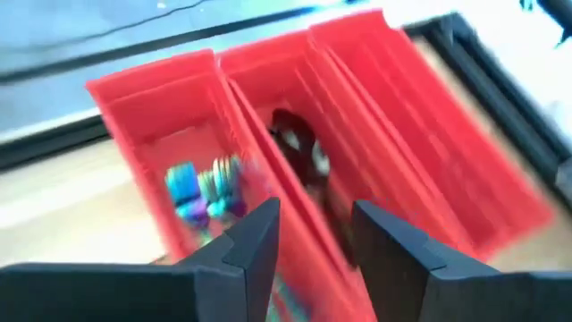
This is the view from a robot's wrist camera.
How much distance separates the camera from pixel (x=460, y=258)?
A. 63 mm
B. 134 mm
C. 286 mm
A.

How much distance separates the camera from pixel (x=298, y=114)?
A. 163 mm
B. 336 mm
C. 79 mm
B.

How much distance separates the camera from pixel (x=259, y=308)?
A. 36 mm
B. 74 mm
B.

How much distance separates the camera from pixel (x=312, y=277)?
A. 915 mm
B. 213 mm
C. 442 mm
B.

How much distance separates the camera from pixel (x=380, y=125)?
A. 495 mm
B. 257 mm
B.

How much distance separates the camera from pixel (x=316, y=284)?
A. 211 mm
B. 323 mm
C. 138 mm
A.

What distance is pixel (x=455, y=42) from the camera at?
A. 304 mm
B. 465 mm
B.

